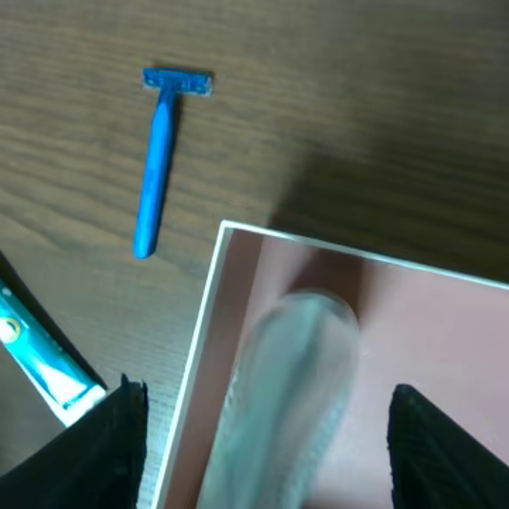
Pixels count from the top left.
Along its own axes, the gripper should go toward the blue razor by 5.5 cm left and 5.0 cm up.
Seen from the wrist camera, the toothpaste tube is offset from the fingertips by 12.1 cm left.
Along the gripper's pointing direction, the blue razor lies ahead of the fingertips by 21.3 cm.
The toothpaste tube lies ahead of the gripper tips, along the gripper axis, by 14.5 cm.
